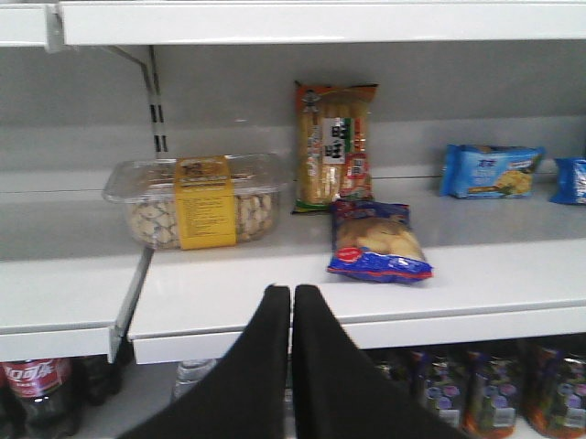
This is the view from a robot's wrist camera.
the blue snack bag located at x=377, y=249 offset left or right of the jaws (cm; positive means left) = -11
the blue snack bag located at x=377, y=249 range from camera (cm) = 54
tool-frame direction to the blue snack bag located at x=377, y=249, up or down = down
